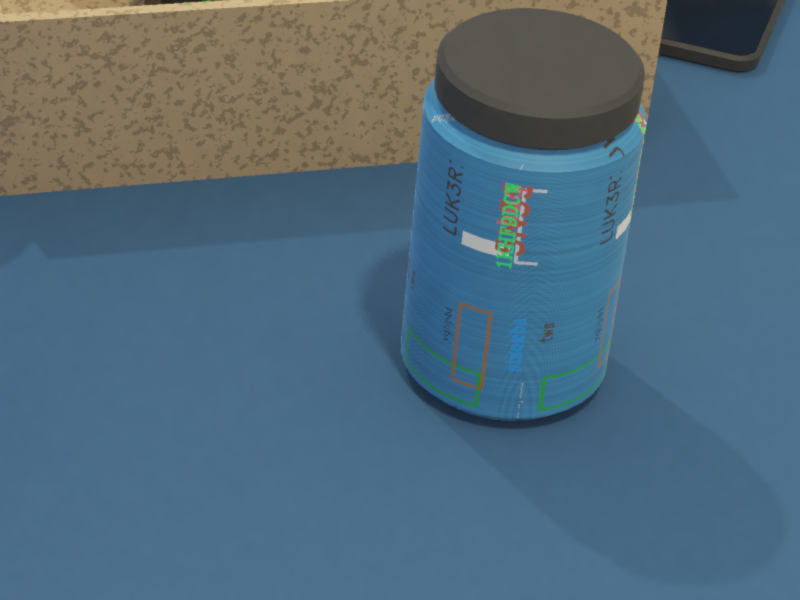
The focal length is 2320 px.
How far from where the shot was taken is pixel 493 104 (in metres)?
0.718

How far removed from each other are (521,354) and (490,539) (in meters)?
0.064

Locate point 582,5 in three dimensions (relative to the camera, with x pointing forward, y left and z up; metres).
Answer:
(0.891, -0.070, 0.113)

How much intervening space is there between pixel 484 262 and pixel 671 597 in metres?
0.122

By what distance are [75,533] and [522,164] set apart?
0.596 feet

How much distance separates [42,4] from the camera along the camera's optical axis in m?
0.986

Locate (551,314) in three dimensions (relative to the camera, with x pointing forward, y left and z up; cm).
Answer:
(75.8, -4.9, -0.5)

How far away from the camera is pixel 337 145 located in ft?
2.955

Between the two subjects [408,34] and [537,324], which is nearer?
[537,324]

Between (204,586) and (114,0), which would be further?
(114,0)

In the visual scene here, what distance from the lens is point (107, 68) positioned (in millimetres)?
854

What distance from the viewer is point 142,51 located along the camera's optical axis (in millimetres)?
853

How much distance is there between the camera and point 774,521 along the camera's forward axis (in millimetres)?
759

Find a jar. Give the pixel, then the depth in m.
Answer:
(522, 212), 0.732 m

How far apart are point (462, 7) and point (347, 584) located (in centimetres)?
25.6

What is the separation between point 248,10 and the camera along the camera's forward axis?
0.854 meters

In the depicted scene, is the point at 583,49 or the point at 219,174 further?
the point at 219,174

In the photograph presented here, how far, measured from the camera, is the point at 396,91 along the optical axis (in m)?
0.893
